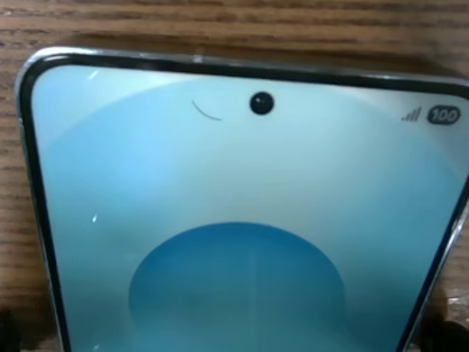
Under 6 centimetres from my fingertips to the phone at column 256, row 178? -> Yep
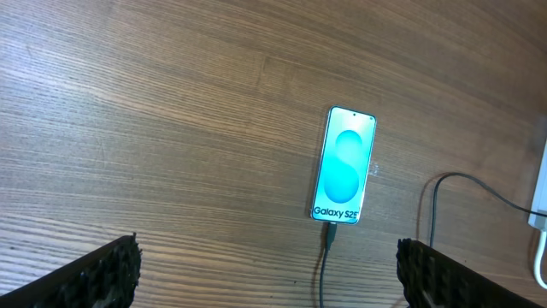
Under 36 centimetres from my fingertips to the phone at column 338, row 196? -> Yep
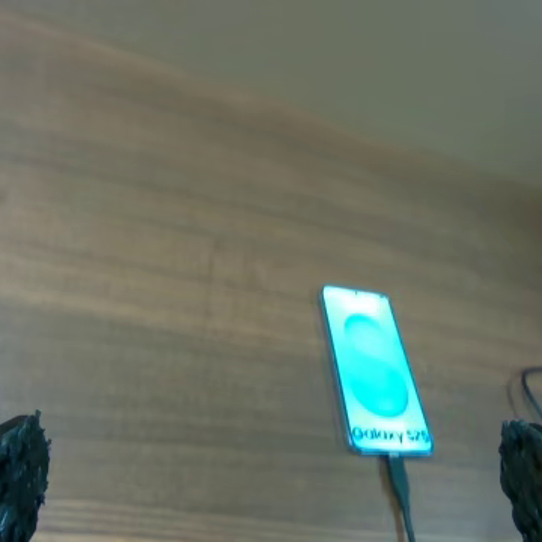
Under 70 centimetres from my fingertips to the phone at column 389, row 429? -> Yep
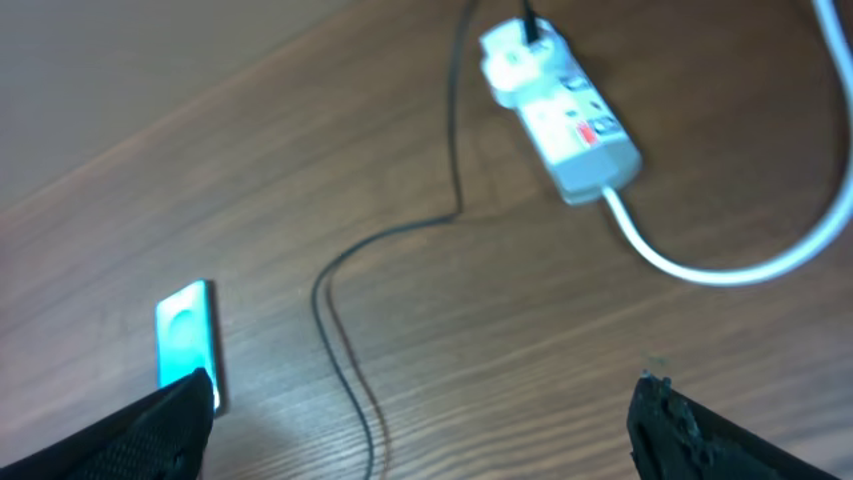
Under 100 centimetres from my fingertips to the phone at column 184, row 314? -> Yep
